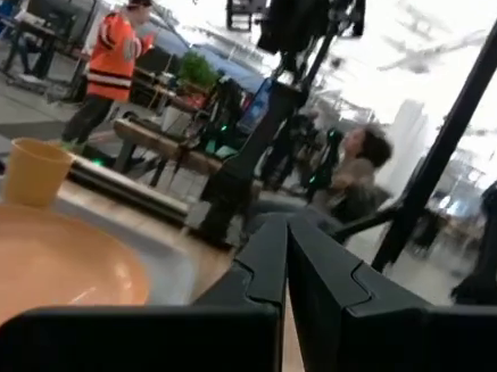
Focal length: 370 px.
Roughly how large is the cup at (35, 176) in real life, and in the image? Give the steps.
True size: about 9.3 cm
Edge pixels: (28, 205), (44, 142)
Apparent size = sqrt((44 - 28)^2 + (205 - 142)^2) = 65 px
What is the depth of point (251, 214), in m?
0.80
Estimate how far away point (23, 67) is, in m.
5.57
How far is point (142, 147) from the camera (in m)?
1.81
